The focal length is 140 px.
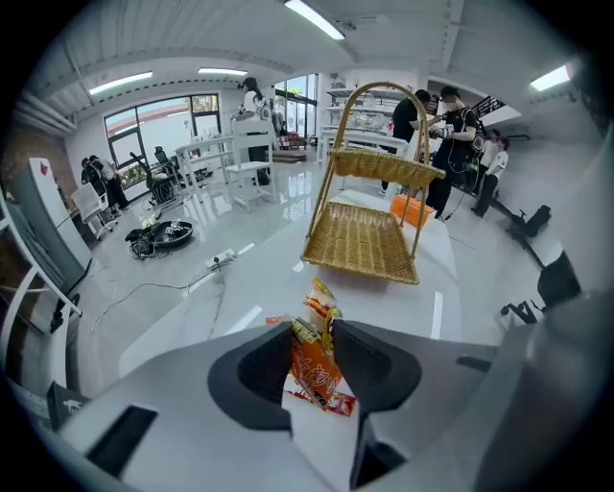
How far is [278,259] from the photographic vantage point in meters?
0.322

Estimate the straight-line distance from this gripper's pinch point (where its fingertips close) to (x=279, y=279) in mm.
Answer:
187

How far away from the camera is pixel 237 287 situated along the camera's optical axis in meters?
0.262

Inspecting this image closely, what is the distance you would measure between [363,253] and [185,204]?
7.936 ft

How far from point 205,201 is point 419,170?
7.426ft

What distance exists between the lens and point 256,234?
3.624 ft

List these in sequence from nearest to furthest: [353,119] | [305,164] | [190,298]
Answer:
1. [190,298]
2. [353,119]
3. [305,164]

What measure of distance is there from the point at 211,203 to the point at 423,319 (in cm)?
217.6

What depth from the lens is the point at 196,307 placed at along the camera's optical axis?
0.222 meters

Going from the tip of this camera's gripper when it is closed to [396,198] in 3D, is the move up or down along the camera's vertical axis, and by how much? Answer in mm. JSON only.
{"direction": "up", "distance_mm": 250}

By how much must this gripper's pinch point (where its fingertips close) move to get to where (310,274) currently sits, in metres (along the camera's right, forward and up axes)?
(-0.008, 0.185, 0.002)

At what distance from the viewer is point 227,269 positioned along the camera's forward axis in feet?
0.964

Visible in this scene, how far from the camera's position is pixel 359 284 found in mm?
277

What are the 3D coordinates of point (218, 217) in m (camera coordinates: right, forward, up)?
(-0.949, 1.325, 0.328)

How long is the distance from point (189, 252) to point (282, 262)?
3.497 feet

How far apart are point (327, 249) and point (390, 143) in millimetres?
1253

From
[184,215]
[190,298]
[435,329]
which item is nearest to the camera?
[435,329]

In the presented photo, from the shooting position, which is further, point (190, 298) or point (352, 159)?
point (190, 298)

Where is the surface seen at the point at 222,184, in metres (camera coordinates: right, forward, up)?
(-1.562, 2.203, 1.143)

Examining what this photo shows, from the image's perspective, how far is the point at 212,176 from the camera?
2.820m

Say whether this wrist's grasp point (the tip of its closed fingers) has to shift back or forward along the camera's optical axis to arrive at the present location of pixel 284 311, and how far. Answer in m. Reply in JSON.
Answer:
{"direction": "forward", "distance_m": 0.122}

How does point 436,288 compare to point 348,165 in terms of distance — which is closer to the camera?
point 348,165

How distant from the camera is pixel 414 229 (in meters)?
0.450

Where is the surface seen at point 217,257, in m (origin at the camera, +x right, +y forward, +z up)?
(-0.613, 0.856, -0.050)

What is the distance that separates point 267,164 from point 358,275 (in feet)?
4.777

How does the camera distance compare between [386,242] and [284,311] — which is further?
[386,242]

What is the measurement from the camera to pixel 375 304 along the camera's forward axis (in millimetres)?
245
